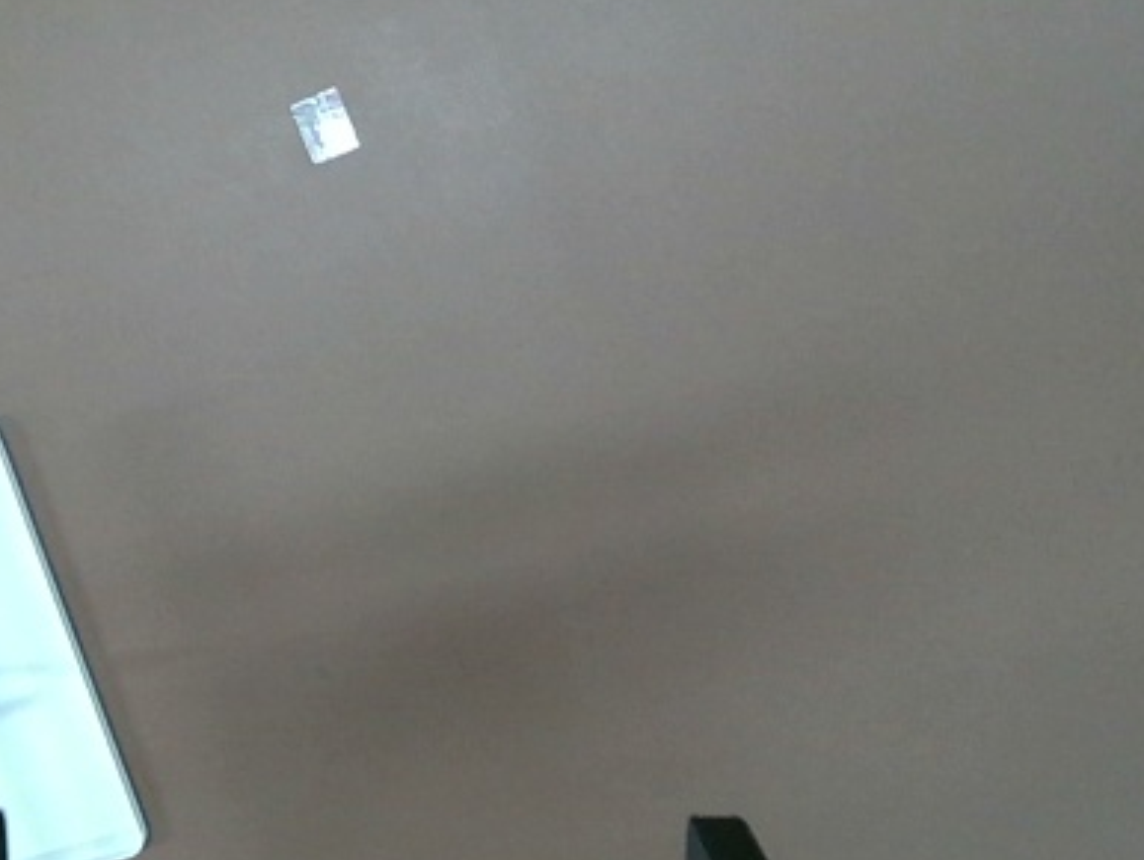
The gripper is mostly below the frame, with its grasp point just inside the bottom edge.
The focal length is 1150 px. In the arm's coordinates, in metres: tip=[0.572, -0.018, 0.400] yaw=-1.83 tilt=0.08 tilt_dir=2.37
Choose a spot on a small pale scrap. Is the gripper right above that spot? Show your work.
Small pale scrap: pixel (327, 126)
Going straight down, the gripper lands at: (435, 402)
Error right in the picture ≈ -0.049 m
Error up in the picture ≈ 0.134 m
Picture right, in the arm's axes = (cos(yaw), sin(yaw)) = (cos(-1.83), sin(-1.83)) = (-0.256, -0.967)
Picture up, in the arm's axes = (-sin(yaw), cos(yaw)) = (0.967, -0.256)
Move = error right * picture right + error up * picture up = -0.049 * (-0.256, -0.967) + 0.134 * (0.967, -0.256) = (0.142, 0.013) m
Target = tip + move = (0.572, -0.018) + (0.142, 0.013) = (0.714, -0.005) m
Distance to move = sqrt(0.142^2 + 0.013^2) = 0.143 m
Lined up (within 0.02 m)? 0.143 >= 0.02, so no
